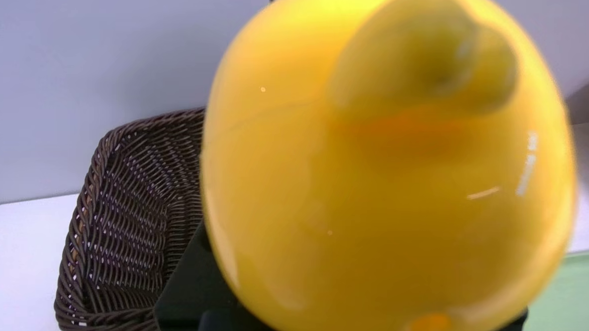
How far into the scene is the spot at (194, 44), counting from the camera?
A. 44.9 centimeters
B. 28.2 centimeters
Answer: B.
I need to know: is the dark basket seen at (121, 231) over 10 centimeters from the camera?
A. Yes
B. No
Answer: A.
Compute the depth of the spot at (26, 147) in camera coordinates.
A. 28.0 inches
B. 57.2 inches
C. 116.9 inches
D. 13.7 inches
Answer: D.
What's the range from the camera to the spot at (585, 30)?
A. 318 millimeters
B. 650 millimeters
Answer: A.
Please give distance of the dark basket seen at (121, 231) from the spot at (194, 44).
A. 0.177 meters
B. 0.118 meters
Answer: A.
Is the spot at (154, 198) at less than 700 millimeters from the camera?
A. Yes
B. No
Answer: A.
